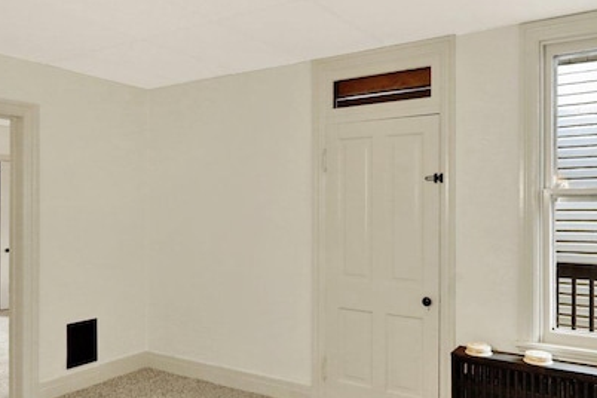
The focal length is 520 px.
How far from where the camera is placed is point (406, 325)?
11.1 feet

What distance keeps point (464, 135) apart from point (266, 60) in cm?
155

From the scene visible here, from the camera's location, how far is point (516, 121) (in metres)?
3.03

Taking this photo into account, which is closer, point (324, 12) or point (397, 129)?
point (324, 12)

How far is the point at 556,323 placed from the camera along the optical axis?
2.94 meters

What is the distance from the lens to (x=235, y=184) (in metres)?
4.24

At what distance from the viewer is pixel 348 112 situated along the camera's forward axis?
3.66 metres

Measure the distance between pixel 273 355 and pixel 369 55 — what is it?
2.32 m

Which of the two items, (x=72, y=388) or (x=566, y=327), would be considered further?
(x=72, y=388)

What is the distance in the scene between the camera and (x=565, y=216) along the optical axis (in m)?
2.94

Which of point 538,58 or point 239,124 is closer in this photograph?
point 538,58

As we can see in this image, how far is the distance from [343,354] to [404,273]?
2.47ft

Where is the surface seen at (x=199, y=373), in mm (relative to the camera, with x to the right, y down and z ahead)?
(-839, 1491, 4362)

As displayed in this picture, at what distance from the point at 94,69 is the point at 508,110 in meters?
3.06

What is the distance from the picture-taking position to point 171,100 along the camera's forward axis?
15.2 feet

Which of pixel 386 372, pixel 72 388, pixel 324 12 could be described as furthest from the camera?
pixel 72 388

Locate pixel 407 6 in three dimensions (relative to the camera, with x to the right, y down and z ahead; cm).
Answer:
(59, -102, 281)

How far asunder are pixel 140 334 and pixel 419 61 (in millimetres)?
3340

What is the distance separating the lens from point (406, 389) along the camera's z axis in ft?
11.0

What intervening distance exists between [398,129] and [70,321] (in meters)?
2.94

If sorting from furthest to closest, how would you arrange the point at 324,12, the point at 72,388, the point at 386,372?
the point at 72,388 > the point at 386,372 > the point at 324,12

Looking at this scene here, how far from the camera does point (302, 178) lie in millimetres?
3877

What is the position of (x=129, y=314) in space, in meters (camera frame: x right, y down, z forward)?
(-1.50, 1.03, 4.61)
